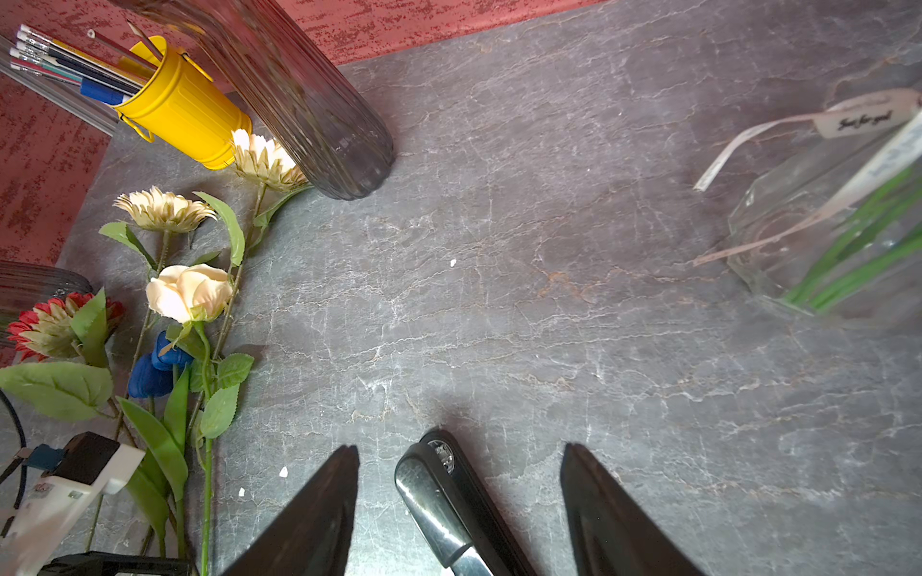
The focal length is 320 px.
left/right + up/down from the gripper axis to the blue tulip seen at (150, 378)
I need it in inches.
13.1 in left / 6.2 in down
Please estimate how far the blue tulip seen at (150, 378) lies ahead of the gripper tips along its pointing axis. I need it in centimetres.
20.5 cm
